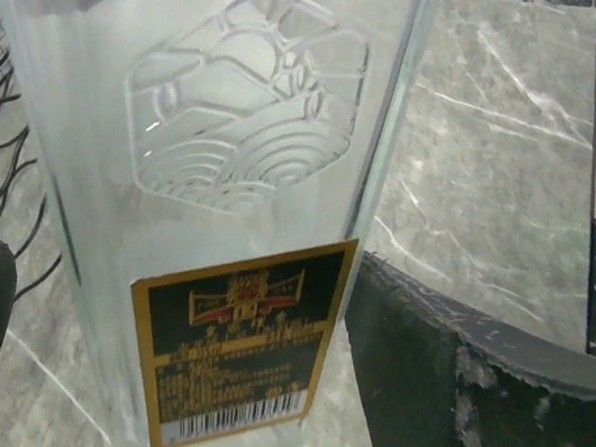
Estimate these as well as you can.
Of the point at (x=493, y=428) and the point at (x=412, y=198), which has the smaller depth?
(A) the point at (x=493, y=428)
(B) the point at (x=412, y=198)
A
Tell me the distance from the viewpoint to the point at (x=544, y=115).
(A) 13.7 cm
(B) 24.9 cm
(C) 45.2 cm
C
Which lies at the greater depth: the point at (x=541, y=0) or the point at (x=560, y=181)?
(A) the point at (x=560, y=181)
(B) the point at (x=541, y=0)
B
